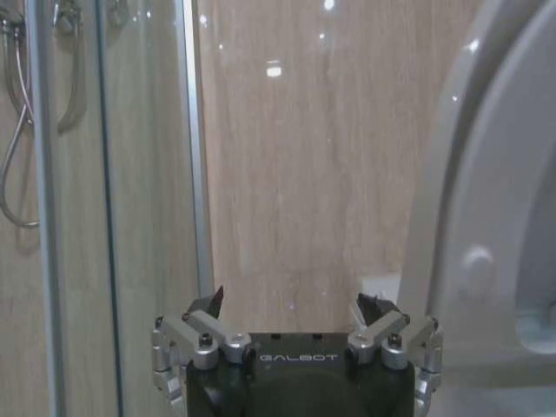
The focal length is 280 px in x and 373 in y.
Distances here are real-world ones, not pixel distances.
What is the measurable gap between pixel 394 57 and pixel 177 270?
673 mm

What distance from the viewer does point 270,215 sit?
2.310 feet

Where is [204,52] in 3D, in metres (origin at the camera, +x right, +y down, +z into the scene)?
(-0.198, -0.323, 0.743)

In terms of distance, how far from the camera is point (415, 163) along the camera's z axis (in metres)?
0.697

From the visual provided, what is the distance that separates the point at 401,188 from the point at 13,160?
997 mm

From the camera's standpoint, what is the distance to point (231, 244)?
69.9 centimetres

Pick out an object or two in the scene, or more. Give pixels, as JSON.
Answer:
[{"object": "lid", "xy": [486, 174]}]

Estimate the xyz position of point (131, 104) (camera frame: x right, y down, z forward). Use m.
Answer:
(-0.234, -0.130, 0.443)

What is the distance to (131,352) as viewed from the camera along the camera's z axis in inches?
15.36

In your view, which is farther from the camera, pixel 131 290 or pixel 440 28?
pixel 440 28

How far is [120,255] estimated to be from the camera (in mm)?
369

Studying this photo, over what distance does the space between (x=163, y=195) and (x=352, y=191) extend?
44.1 centimetres

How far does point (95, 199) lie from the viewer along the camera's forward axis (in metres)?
0.336

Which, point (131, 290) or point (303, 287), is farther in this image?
point (303, 287)

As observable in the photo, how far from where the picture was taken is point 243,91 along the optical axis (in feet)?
2.410

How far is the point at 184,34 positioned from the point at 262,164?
329mm

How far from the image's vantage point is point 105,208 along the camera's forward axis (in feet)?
1.131
